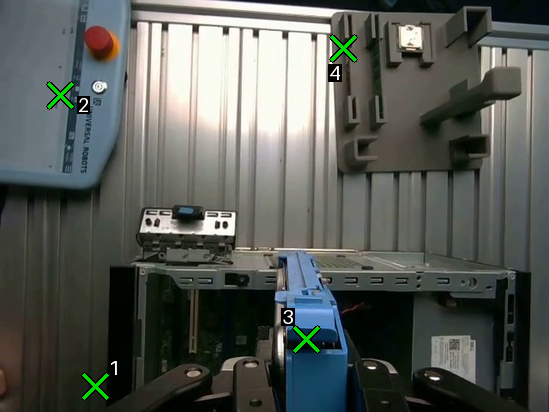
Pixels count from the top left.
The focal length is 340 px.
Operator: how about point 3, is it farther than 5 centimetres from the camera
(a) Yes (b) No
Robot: a
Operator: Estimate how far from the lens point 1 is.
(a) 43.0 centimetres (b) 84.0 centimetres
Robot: a
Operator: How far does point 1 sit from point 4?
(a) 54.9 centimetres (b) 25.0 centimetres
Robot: a
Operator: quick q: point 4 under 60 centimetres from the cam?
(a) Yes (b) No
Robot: a
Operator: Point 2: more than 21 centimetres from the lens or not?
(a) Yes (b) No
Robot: a
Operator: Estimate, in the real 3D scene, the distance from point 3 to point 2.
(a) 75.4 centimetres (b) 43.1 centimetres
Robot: b
